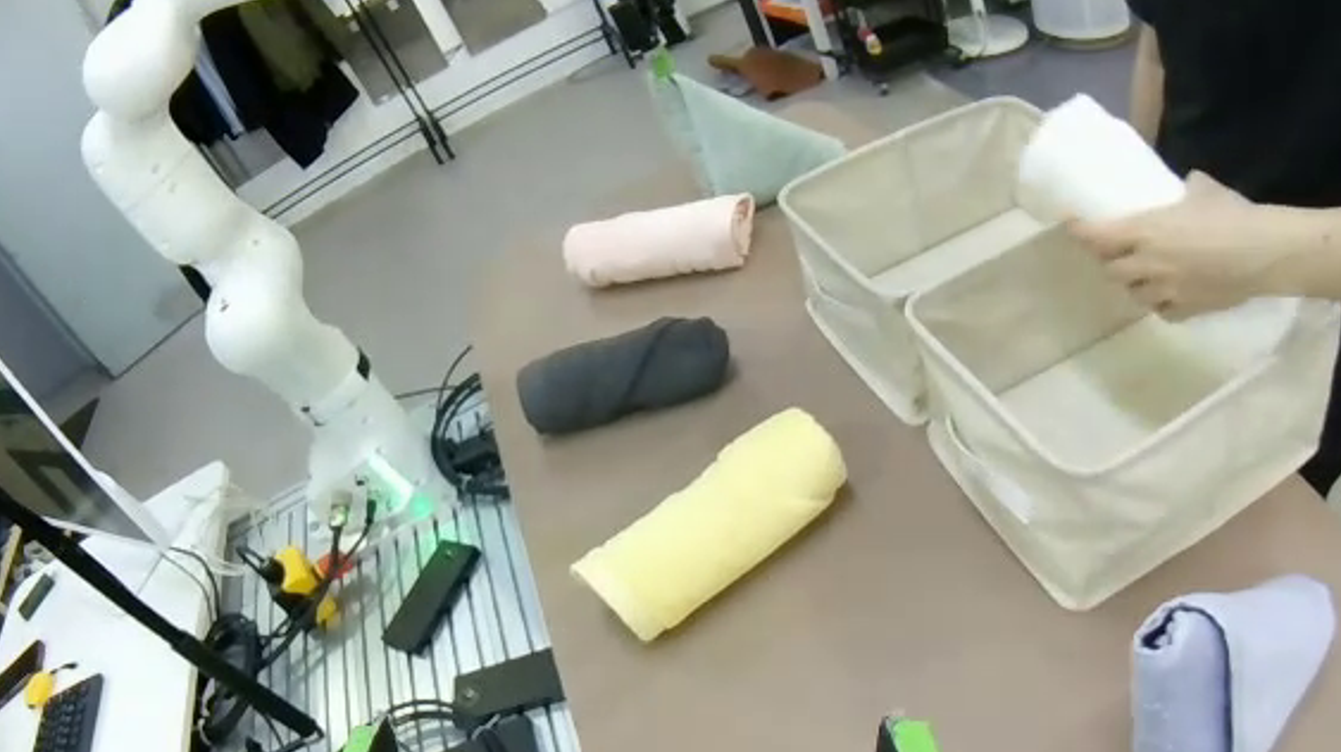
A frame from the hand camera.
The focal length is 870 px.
[request] After flipping this image so left swaps with right, is the keyboard at pixel 65,731 on the right or left?
[reply] right
[request] Drag the keyboard at pixel 65,731 horizontally toward the nearest side edge of the frame. Which of its sides is at the front, right or left?
[reply] left
